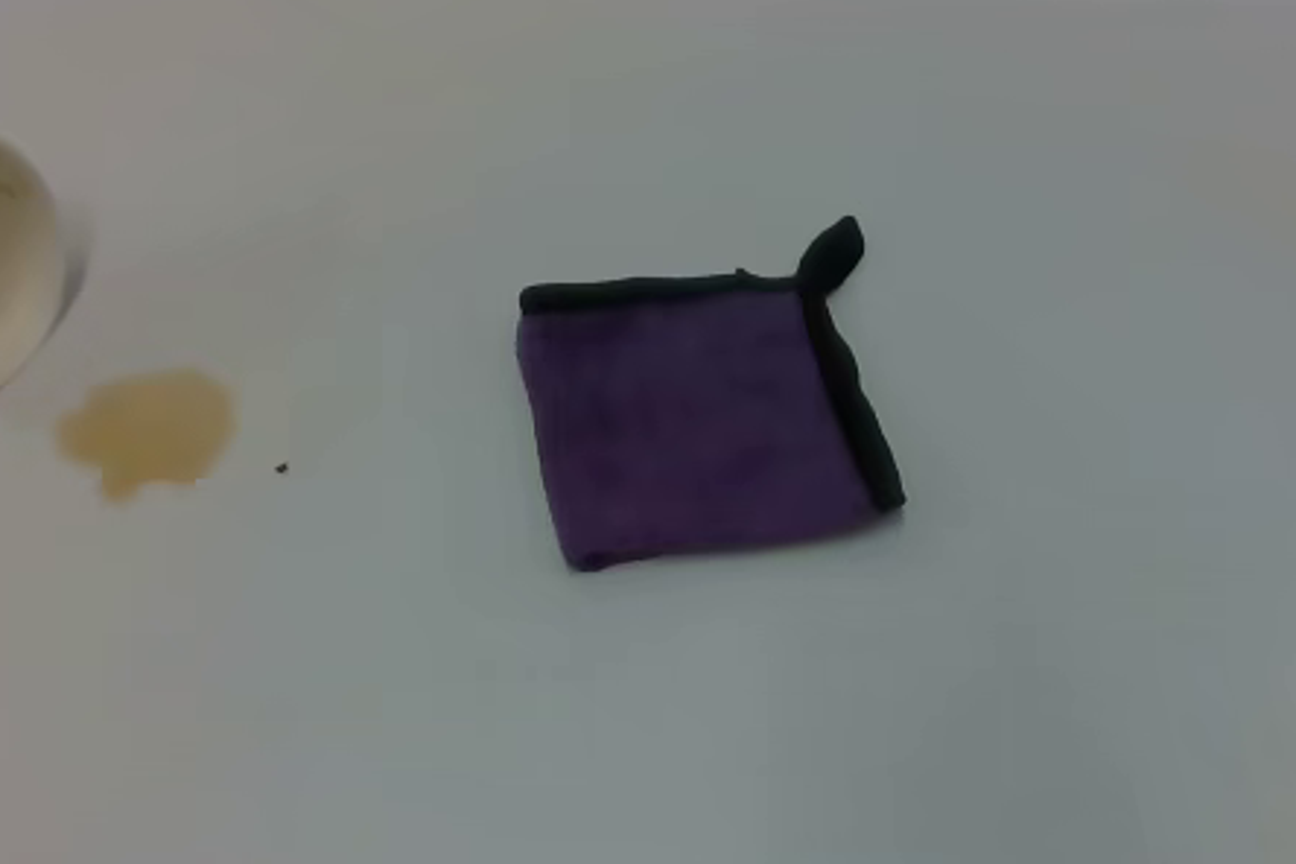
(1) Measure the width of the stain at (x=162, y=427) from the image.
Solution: Roughly 5.5 cm
